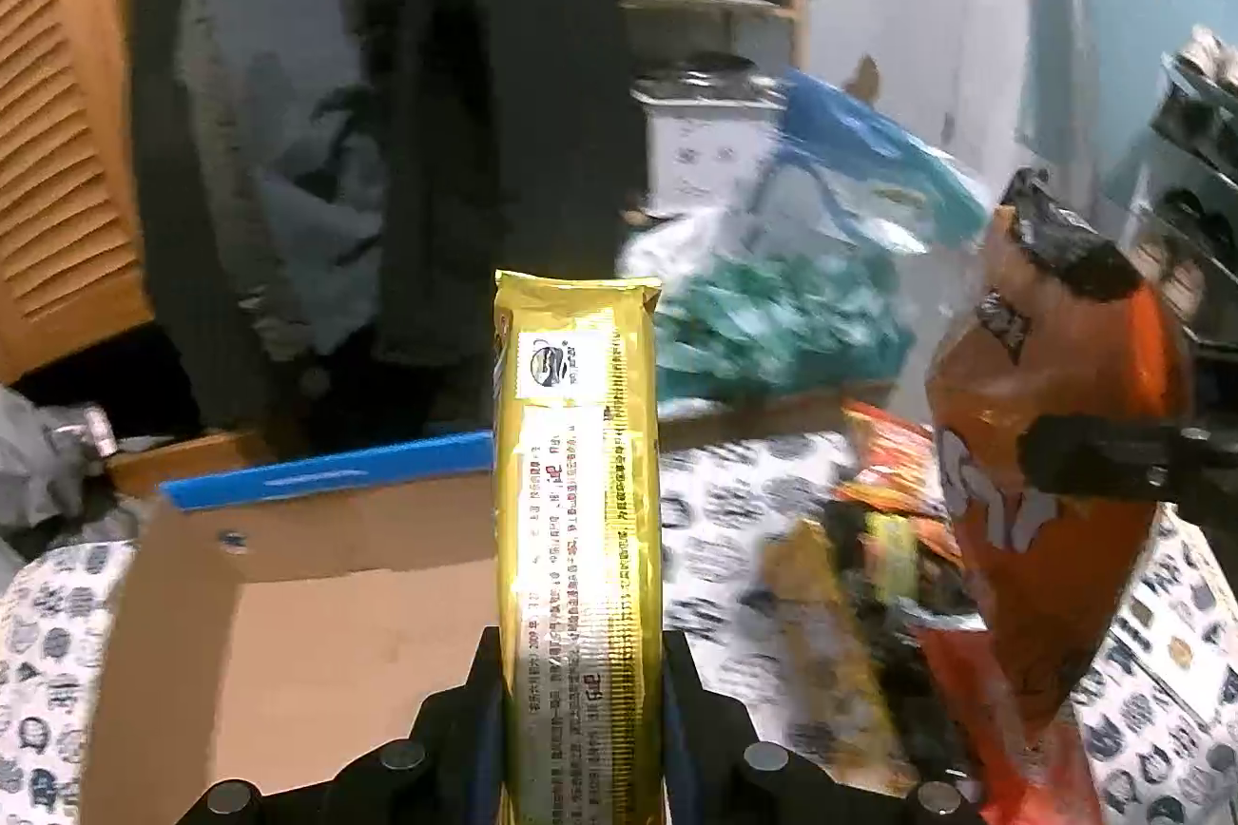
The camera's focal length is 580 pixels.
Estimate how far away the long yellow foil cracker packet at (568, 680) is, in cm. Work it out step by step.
Real size ≈ 2.8 cm
Opposite edges: (505, 681), (659, 679)
Size in pixels = √((659 - 505)² + (681 - 679)²) = 154 px
Depth = focal length × real size / size in pixels = 580 × 2.8 / 154 = 10.5 cm
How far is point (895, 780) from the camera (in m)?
0.237
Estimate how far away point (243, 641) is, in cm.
35.0
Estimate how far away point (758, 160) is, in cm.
66.4
